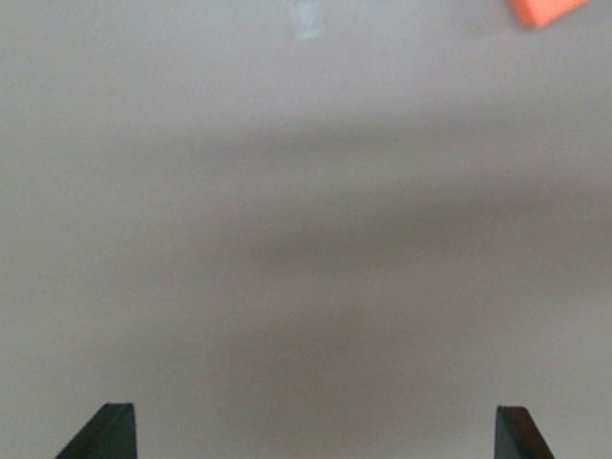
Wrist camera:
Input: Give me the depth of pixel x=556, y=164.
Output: 522 millimetres
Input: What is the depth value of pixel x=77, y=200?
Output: 559 millimetres
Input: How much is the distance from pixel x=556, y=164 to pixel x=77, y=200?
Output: 427 millimetres
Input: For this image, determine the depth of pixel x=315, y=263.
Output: 564 millimetres
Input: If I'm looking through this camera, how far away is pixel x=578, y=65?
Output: 494 millimetres
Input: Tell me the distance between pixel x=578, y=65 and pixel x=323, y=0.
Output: 223 millimetres
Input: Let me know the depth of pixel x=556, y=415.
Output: 599 millimetres
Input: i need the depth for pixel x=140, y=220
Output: 562 millimetres
